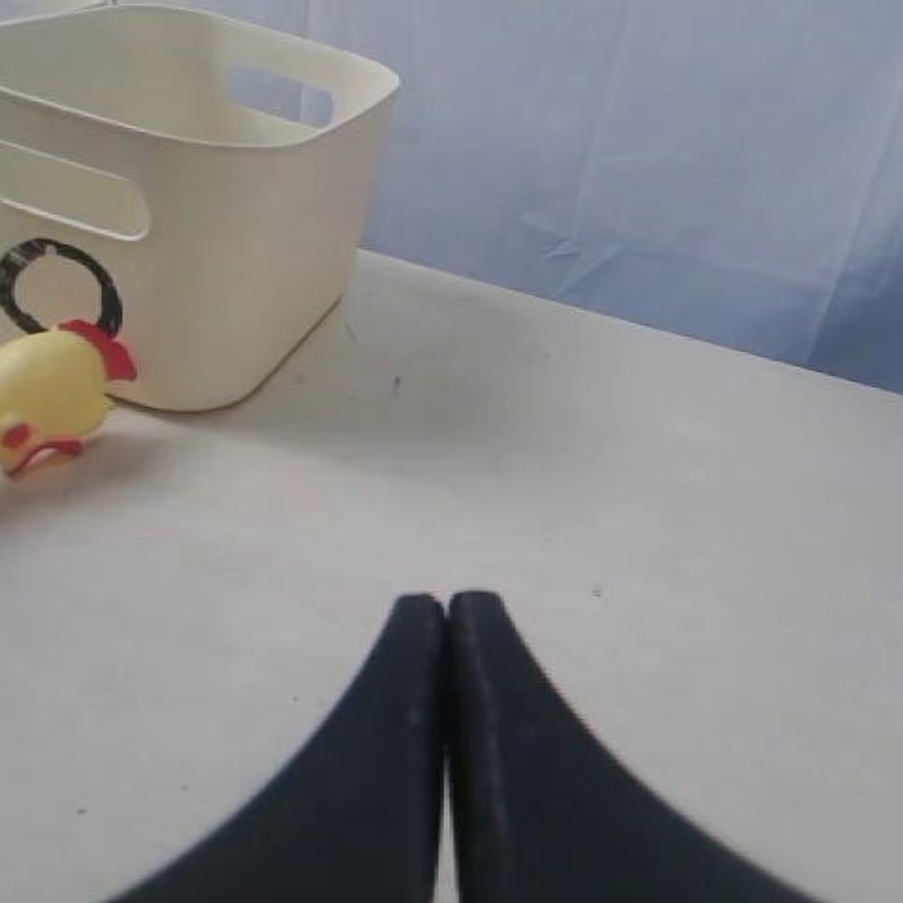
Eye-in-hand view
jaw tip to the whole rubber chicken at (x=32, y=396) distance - 31.1 cm
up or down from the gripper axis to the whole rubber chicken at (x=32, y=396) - down
